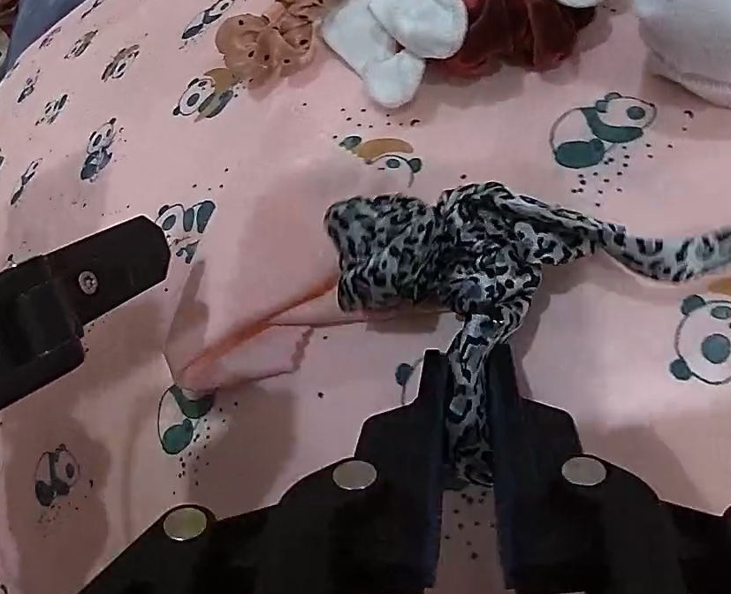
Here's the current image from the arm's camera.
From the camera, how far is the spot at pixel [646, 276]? 0.114 m
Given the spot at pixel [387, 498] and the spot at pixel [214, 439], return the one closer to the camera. the spot at pixel [387, 498]
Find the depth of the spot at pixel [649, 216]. 0.119 m
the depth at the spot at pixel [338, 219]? 0.138 m
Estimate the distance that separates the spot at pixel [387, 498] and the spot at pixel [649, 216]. 0.091 m
